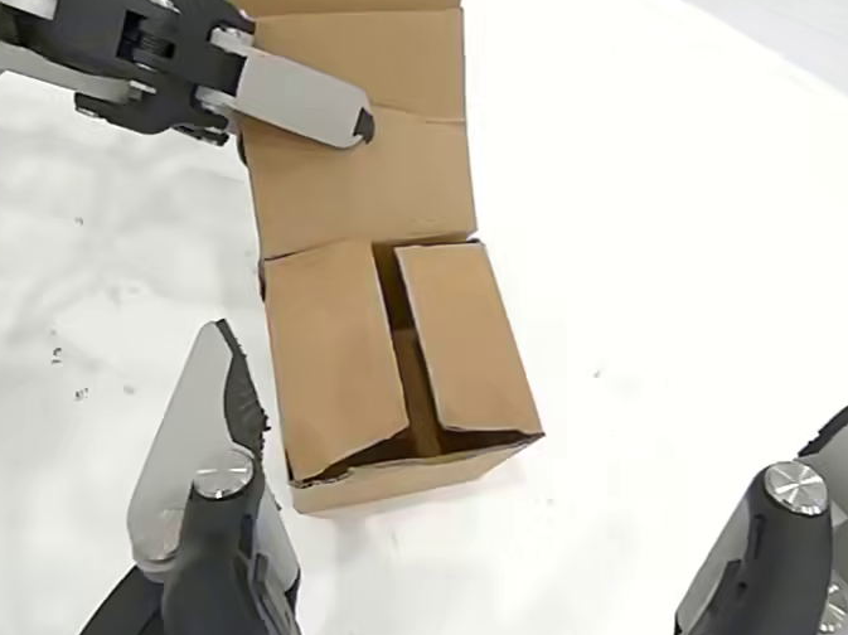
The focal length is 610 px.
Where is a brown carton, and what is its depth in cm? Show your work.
Position in the image: (360, 282)
Opposite edges: (259, 232), (472, 194)
Span in the image = sqrt((472 - 259)^2 + (232 - 194)^2) = 216 px
Actual span ≈ 7.7 cm
Depth = focal length * actual span / span in the image = 610 * 7.7 / 216 = 21.7 cm
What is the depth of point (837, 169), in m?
0.410
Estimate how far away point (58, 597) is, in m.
0.229
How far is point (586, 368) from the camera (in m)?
0.310
